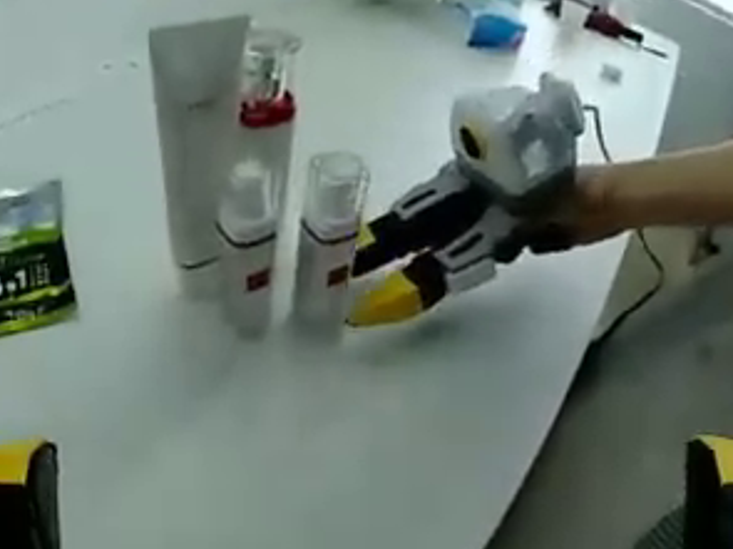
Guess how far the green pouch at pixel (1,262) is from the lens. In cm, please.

I'd estimate 32.2 centimeters.

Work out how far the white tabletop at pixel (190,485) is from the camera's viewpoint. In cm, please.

I'd estimate 25.4 centimeters.

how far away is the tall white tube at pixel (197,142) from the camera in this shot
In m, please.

About 0.266 meters from the camera.

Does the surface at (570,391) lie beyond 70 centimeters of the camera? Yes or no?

No

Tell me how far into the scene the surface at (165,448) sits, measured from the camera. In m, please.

Depth: 0.265 meters.

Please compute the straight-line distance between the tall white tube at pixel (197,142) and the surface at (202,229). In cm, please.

It's about 5.9 centimeters.

